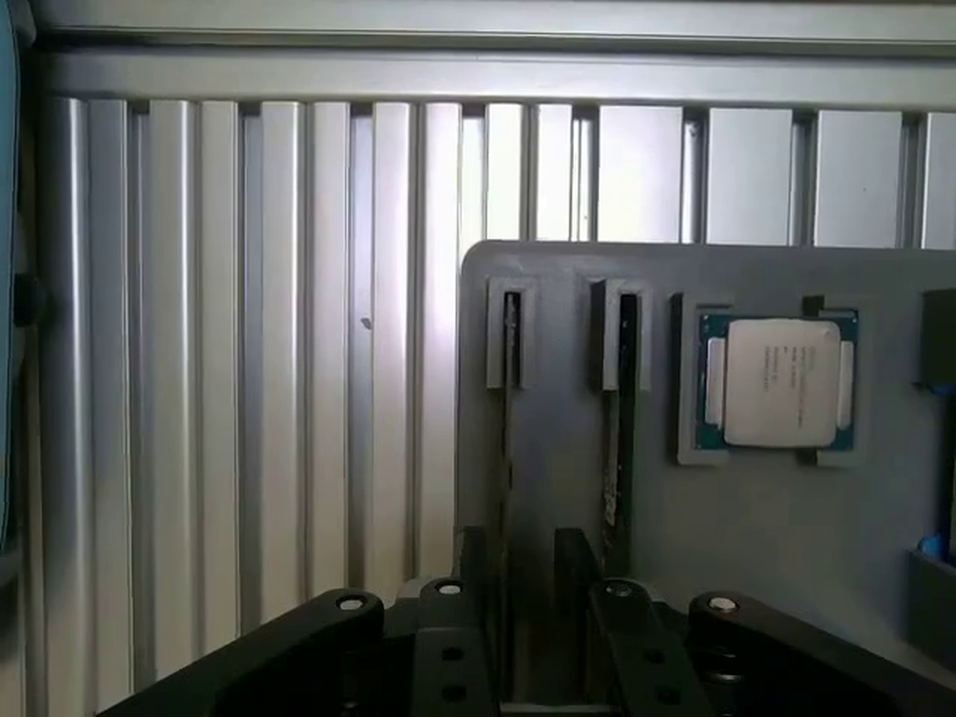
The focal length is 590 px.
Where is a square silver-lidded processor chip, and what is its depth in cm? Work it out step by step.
Position in the image: (781, 384)
Opposite edges: (779, 447), (784, 319)
Size in pixels = √((784 - 779)² + (447 - 319)²) = 128 px
Physical size ≈ 4.2 cm
Depth = focal length · physical size / size in pixels = 590 · 4.2 / 128 = 19.4 cm
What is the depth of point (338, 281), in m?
0.21
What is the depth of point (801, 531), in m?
0.21
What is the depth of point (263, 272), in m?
0.21
